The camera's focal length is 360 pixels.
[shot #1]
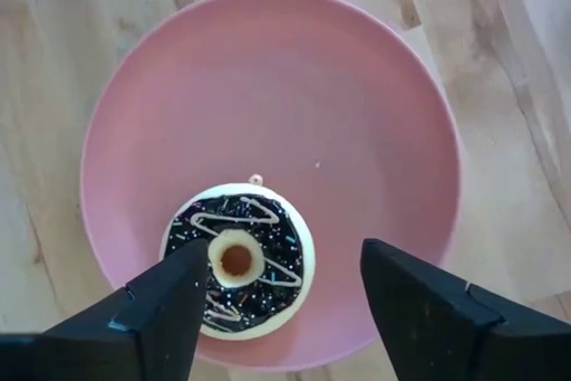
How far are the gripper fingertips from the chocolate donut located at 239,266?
9.0 cm.

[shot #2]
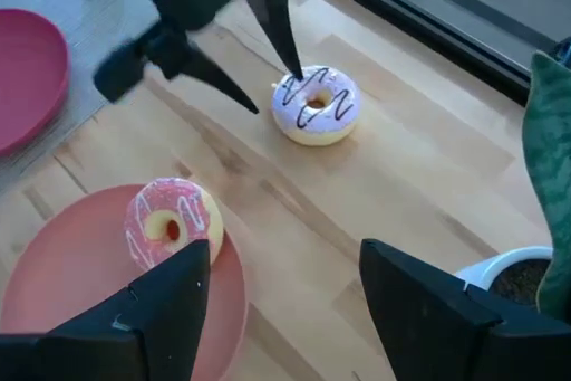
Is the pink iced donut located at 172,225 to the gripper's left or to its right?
Left.

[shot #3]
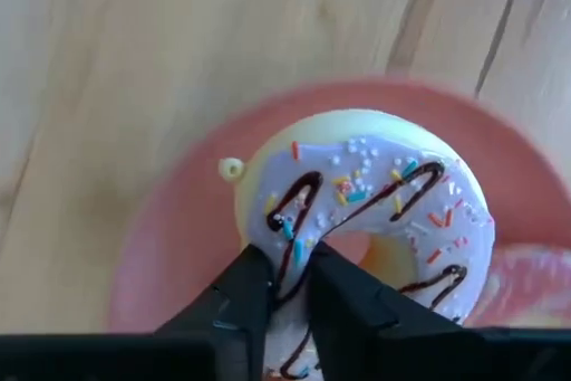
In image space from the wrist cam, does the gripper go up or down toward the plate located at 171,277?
Down.

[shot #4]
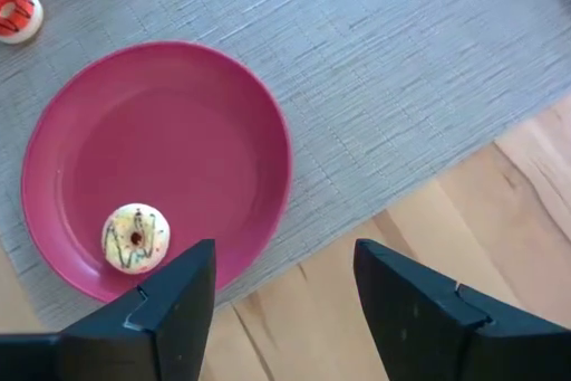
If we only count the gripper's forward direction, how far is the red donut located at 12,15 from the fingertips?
24.9 cm.

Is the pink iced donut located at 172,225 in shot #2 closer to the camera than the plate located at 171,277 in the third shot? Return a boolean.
False

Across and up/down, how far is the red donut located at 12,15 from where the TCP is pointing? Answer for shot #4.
Left by 22.2 cm, then up by 9.6 cm.

